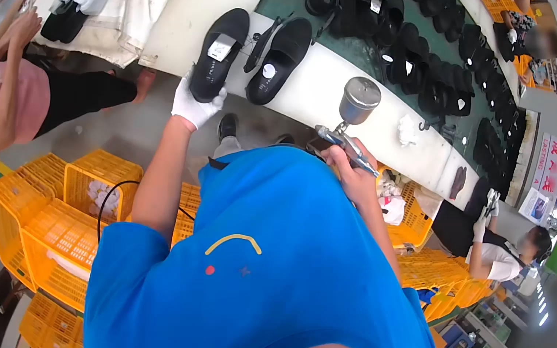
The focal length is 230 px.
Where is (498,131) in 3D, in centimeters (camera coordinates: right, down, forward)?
(141.2, -29.1, 89.9)

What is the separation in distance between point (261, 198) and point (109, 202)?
1.280 m

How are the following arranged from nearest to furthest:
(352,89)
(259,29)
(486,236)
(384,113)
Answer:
(352,89) < (259,29) < (384,113) < (486,236)

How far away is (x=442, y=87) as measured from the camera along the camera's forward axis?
2.217 ft

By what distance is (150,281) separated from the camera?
0.578 ft

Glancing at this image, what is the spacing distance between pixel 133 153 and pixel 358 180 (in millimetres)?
1539

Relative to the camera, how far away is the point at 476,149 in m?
0.919

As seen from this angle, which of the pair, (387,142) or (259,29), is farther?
(387,142)

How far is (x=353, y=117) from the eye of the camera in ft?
1.086

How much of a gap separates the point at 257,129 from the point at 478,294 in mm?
3263

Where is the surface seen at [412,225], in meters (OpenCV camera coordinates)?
(0.862, 0.334, 1.241)

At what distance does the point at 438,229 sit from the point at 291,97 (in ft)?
3.964

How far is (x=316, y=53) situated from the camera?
1.830ft

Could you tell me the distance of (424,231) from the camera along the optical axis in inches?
44.75

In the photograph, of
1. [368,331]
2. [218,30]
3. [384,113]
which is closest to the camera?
[368,331]

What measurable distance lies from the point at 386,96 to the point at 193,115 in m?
0.603

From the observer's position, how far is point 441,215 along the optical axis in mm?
1063

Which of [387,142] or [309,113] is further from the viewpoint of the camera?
[387,142]

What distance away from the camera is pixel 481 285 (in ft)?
5.379

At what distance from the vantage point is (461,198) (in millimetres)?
902

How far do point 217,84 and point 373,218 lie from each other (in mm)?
409

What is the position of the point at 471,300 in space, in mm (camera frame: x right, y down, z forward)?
(2350, 1546, 1634)

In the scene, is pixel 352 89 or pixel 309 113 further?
pixel 309 113
